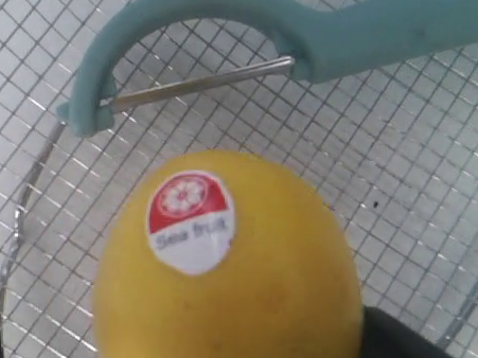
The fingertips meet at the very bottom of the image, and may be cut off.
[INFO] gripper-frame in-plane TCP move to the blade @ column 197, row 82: 0.006 m to the right, 0.053 m up.
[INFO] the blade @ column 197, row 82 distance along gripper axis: 0.046 m.
